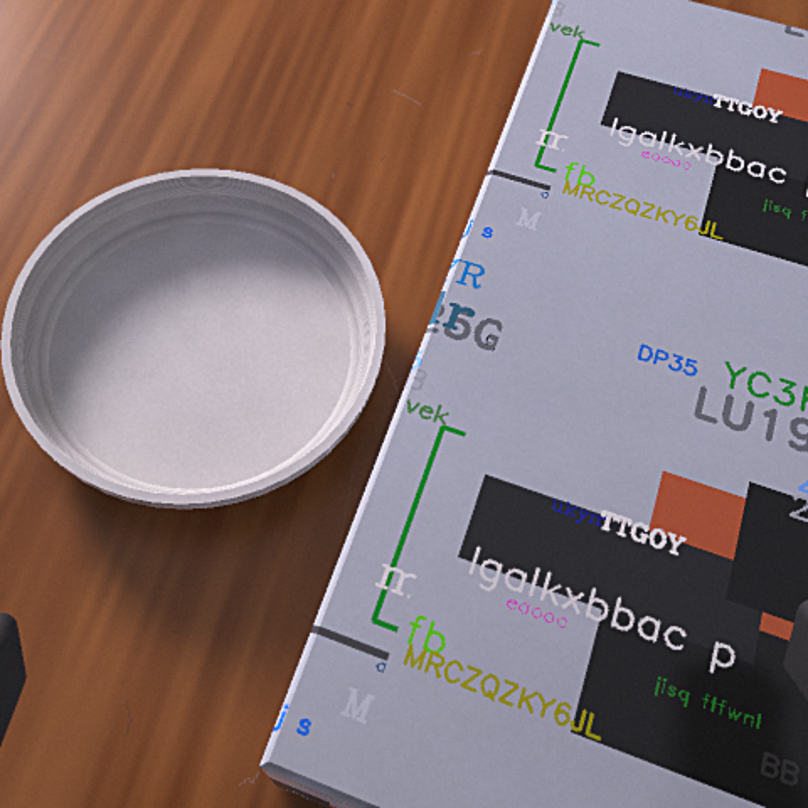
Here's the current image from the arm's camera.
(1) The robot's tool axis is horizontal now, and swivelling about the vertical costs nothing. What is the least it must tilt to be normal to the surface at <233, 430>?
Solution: 90°
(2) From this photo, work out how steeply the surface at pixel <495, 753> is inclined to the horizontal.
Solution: 0°
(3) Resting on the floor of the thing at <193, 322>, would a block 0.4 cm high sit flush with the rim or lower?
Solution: yes
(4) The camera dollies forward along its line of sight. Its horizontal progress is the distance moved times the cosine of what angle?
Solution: 64°
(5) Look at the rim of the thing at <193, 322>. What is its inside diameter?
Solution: 6.2 cm
